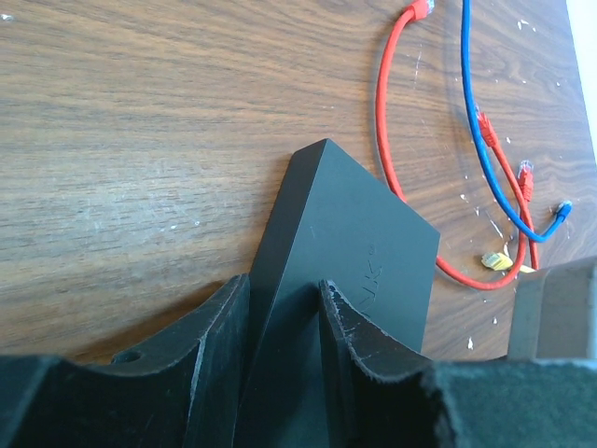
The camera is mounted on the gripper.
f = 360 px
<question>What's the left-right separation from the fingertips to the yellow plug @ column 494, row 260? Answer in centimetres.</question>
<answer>right 16.2</answer>
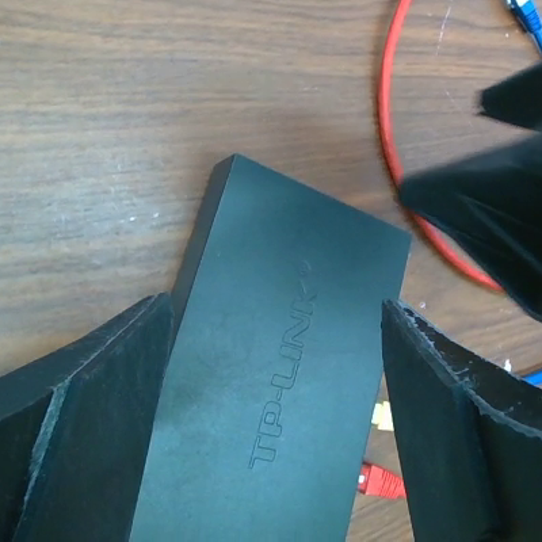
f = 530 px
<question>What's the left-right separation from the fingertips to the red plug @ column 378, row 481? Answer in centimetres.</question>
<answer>right 4.3</answer>
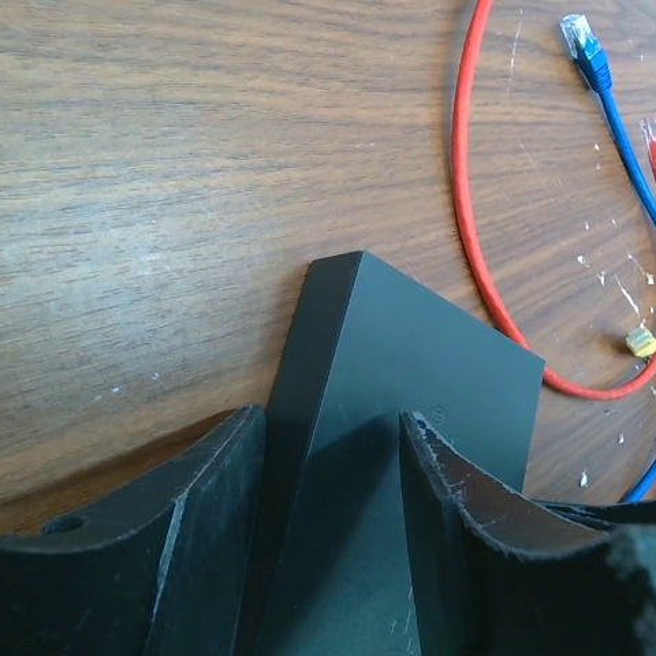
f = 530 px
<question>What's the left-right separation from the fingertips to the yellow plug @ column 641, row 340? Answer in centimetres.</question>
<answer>right 17.1</answer>
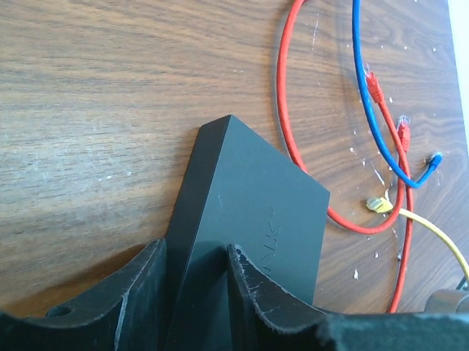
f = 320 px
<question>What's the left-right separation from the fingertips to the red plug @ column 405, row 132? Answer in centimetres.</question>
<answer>right 23.1</answer>
